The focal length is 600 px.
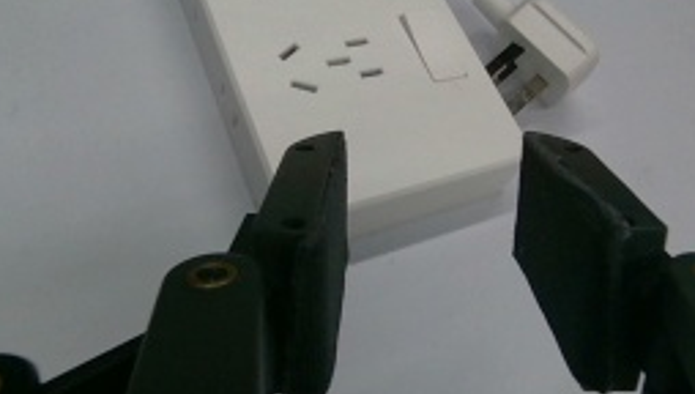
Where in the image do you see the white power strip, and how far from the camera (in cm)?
(343, 25), 19.9 cm

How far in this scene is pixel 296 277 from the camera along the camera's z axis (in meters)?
0.079

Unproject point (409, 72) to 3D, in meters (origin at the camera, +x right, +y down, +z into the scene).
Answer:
(0.021, -0.042, 0.196)

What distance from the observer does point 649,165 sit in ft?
0.766

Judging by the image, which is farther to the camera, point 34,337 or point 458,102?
point 458,102

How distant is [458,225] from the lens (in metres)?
0.202

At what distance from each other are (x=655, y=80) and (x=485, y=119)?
11.7 cm

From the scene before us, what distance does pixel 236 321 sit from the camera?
68 millimetres

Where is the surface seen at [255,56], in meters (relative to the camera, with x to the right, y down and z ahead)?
(-0.028, -0.044, 0.186)

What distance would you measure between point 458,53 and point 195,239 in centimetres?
10.7

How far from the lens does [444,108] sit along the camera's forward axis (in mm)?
193

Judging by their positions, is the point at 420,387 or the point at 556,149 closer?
the point at 556,149

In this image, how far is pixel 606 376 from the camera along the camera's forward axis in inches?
3.19

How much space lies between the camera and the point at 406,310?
7.26 inches

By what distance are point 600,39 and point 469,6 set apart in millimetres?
65

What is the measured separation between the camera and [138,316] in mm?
168

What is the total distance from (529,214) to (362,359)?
8.9 centimetres

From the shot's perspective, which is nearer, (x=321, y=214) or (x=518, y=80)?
(x=321, y=214)
